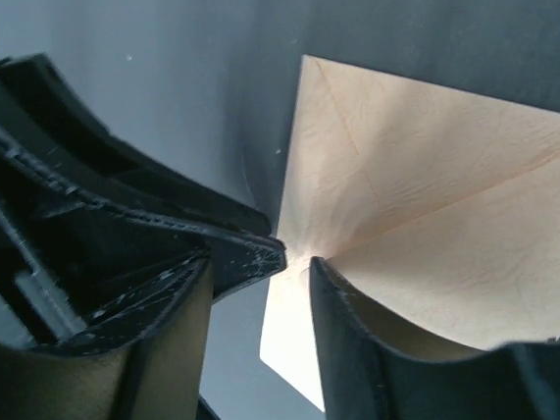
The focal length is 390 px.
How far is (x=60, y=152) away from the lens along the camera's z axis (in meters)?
0.113

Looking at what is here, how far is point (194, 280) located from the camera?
114 millimetres

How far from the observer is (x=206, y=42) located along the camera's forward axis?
0.600 feet

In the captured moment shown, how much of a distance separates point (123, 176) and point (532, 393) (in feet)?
0.490

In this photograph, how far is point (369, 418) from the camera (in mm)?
61

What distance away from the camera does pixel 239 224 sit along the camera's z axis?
0.174 metres

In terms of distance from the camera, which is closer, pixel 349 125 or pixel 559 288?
pixel 559 288

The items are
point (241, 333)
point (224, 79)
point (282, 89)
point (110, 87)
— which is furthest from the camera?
point (110, 87)

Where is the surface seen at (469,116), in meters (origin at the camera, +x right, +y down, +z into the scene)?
(0.056, -0.028, 0.115)

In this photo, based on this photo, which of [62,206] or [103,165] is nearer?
[62,206]

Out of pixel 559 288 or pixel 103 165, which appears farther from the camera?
pixel 103 165

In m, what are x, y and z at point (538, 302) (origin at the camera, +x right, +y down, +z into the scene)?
(0.078, 0.028, 0.116)

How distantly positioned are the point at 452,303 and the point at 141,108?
0.205 metres

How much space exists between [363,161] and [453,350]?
0.087 metres

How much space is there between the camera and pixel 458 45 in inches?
4.40

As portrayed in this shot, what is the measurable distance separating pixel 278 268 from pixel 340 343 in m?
0.082

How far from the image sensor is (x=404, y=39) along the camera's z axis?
0.121 meters

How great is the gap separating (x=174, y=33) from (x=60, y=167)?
120mm

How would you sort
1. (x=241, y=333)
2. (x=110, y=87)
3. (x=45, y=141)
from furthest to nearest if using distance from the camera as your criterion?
(x=110, y=87) → (x=241, y=333) → (x=45, y=141)

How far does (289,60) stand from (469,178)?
81 millimetres

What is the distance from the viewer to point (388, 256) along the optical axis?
0.147 meters

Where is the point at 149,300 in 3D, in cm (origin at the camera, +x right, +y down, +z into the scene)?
(-3.3, 2.3, 9.7)

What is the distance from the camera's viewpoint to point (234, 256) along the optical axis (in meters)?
0.152
